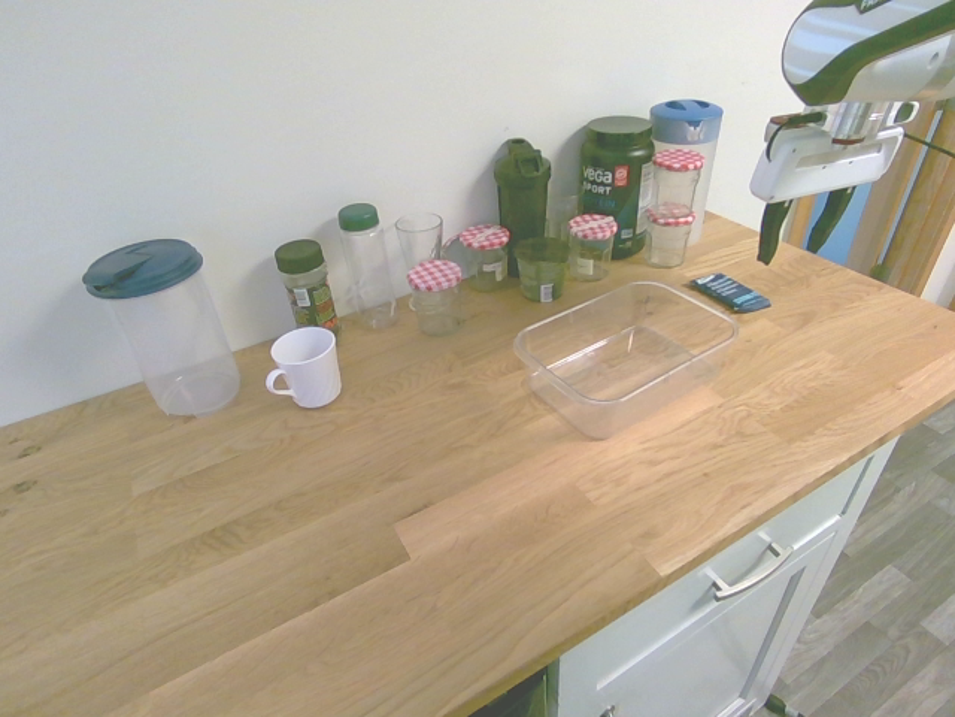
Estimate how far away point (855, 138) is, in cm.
67.7
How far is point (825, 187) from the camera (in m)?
0.723
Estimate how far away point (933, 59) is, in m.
0.529
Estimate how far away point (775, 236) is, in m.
0.755
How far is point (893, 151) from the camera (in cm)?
72.9
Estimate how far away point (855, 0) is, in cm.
49.8
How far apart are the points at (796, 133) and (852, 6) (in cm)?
18.0
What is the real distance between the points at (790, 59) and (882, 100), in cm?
10.0
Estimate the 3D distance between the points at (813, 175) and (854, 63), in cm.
20.6
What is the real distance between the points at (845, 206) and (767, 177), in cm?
16.4
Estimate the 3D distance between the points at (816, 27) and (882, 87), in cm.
8.6
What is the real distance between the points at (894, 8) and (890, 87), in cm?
10.6
